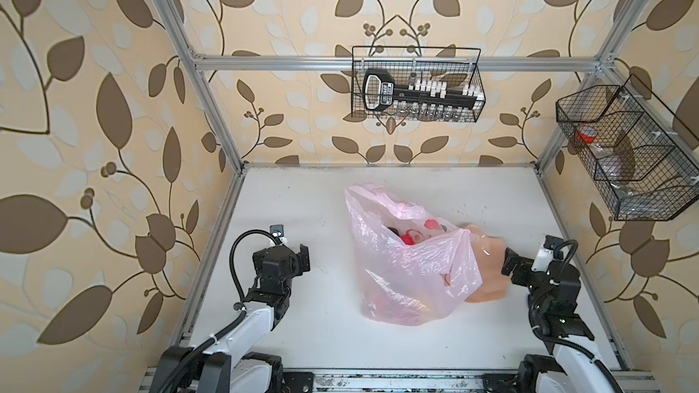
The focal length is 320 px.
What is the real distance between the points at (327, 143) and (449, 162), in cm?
48.3
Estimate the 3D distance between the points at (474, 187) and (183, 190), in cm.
98.7
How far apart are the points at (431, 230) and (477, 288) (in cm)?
21.4
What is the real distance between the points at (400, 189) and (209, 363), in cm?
86.7
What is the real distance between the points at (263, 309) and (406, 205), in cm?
35.9
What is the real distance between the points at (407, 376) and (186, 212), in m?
0.772
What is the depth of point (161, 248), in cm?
83.8
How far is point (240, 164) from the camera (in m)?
1.255
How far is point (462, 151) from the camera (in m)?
1.214
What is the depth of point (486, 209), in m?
1.098
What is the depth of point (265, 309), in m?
0.607
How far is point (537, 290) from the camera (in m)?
0.701
